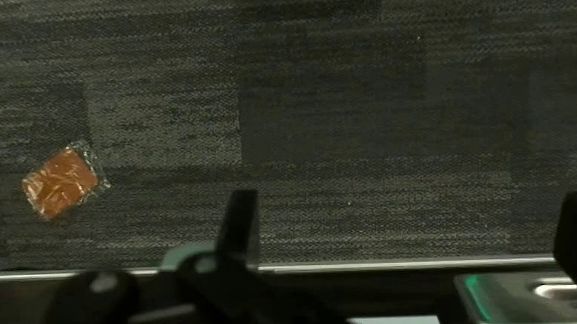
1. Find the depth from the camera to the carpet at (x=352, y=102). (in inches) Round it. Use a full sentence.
The carpet at (x=352, y=102) lies at roughly 42 inches from the camera.
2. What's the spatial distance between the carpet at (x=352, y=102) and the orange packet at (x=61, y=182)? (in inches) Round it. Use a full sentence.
The distance of the carpet at (x=352, y=102) from the orange packet at (x=61, y=182) is about 25 inches.
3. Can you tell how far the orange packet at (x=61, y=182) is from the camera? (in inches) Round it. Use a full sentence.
Seen from the camera, the orange packet at (x=61, y=182) lies at a depth of 46 inches.
